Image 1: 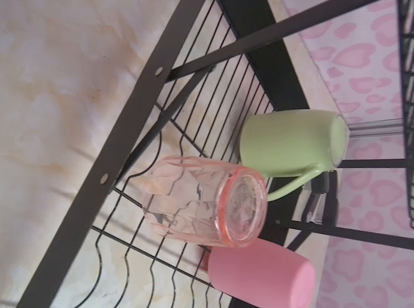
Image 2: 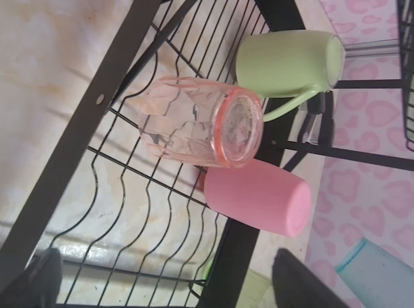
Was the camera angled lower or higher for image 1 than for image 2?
higher
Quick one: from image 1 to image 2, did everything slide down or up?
up
